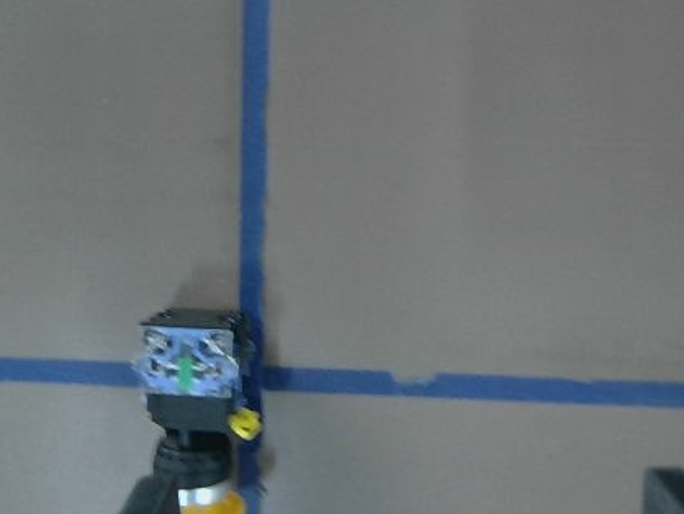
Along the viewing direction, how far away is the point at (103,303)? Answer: Its depth is about 29 centimeters.
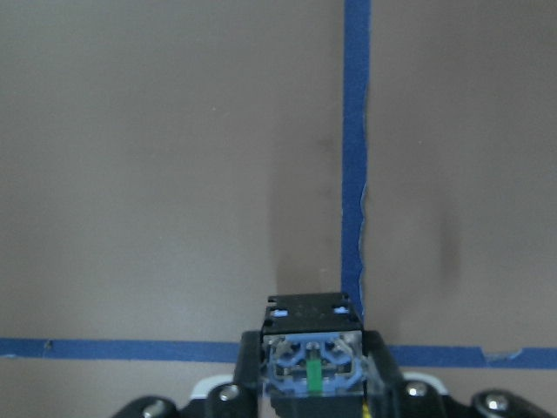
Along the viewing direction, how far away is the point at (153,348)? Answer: Its depth is about 18 centimeters.
